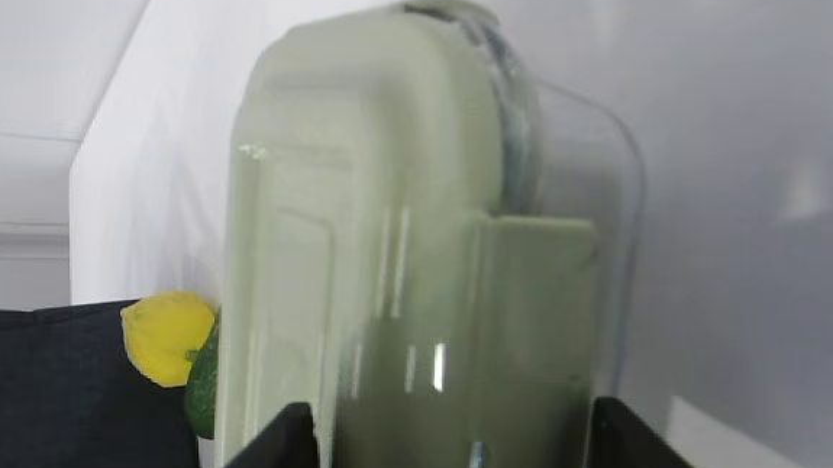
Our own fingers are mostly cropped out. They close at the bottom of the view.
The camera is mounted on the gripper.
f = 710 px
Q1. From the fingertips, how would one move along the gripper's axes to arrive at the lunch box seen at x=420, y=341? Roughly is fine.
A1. 4 millimetres to the left, then 26 millimetres up, then 9 millimetres back

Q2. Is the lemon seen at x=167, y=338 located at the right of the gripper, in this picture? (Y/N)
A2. N

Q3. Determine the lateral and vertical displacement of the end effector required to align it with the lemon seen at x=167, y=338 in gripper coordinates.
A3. 138 millimetres to the left, then 94 millimetres down

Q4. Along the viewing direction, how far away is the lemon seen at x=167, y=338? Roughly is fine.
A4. 362 millimetres

